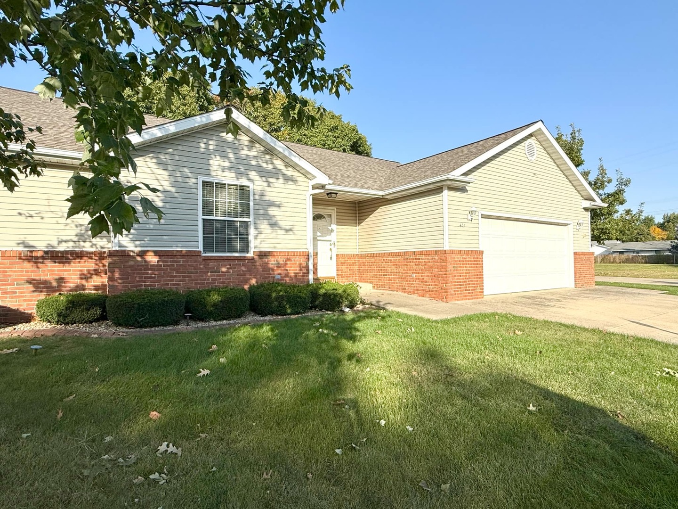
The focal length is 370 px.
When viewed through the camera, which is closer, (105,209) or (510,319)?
(105,209)

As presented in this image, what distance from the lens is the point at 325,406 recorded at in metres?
3.55

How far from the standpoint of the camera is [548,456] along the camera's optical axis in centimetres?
275

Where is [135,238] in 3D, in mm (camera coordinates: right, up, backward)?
(-4315, 344, -7895)

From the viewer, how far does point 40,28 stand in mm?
2207

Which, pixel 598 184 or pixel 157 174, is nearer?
pixel 157 174

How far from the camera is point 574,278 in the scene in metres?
14.2

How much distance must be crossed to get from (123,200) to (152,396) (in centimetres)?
275

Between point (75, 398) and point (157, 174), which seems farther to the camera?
point (157, 174)

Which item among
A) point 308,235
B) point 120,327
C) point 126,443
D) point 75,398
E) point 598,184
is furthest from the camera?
point 598,184

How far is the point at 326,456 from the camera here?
2771mm

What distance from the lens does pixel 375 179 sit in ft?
43.8

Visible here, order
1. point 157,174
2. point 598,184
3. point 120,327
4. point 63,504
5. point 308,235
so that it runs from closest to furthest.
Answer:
point 63,504, point 120,327, point 157,174, point 308,235, point 598,184

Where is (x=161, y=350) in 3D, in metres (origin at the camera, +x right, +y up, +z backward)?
(-2.45, -1.32, -5.14)

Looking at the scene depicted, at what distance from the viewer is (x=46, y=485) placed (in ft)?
7.89

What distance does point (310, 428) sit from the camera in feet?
10.3

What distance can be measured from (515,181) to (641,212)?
1920cm

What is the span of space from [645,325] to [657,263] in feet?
171

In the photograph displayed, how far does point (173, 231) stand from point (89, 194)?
7.02 metres

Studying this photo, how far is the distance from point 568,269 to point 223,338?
13543mm

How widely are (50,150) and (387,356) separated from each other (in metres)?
7.41

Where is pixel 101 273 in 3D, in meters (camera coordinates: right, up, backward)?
(-5.23, -0.42, -8.20)

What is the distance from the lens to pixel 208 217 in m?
8.68
